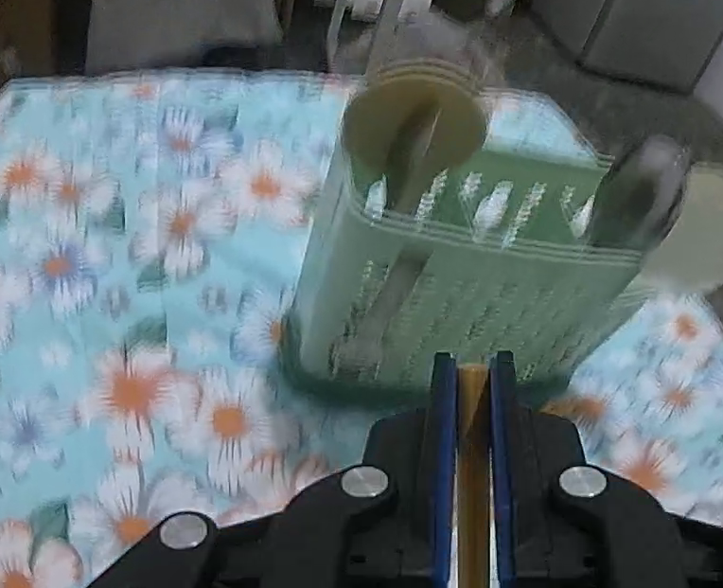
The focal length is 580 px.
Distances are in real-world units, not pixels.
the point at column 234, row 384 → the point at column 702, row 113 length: 92 inches.
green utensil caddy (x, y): column 471, row 280
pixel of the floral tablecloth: column 93, row 384
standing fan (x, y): No standing fan in this image.
